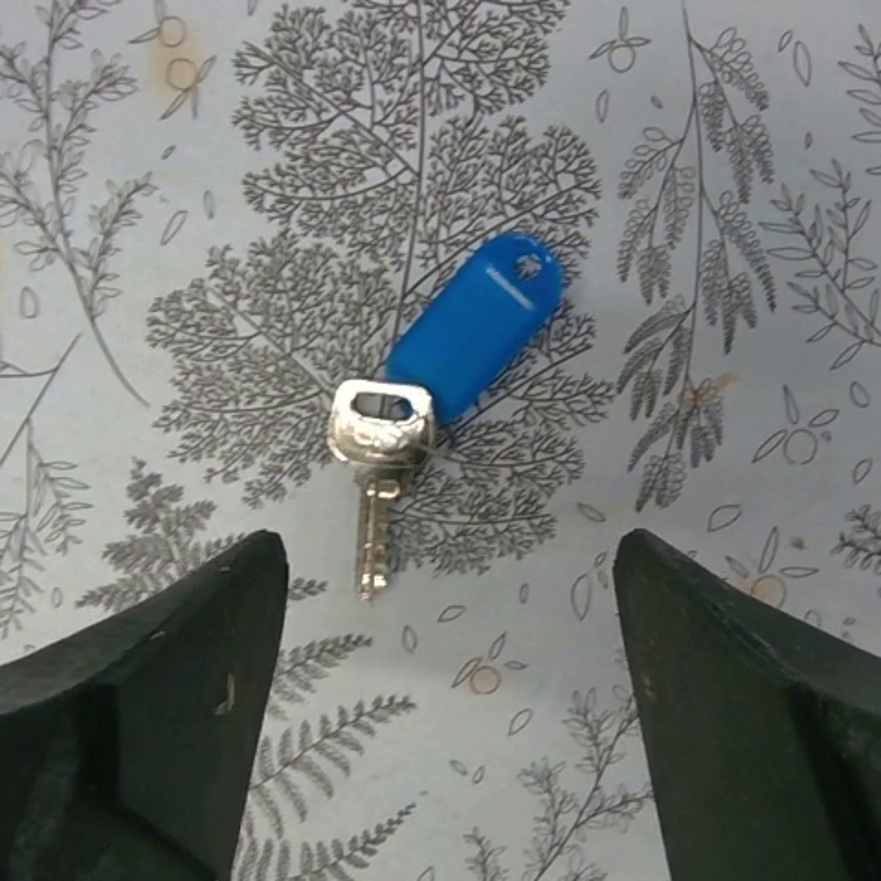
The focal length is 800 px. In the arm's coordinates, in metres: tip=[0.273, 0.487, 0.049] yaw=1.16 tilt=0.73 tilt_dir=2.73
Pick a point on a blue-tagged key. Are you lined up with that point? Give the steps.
Blue-tagged key: at (492, 307)
Where the gripper would land if lowered vertically: (451, 501)
Error right in the image ~ 0.010 m
Error up in the image ~ 0.046 m
Image right, in the arm's axes = (cos(yaw), sin(yaw)) = (cos(1.16), sin(1.16)) = (0.399, 0.917)
Image up, in the arm's axes = (-sin(yaw), cos(yaw)) = (-0.917, 0.399)
Move = error right * image right + error up * image up = 0.010 * (0.399, 0.917) + 0.046 * (-0.917, 0.399) = (-0.038, 0.028) m
Goal = tip + move = (0.273, 0.487) + (-0.038, 0.028) = (0.235, 0.515) m
Length of the move = sqrt((-0.038)**2 + 0.028**2) = 0.047 m
Lined up (within 0.02 m)? 0.047 >= 0.02, so no
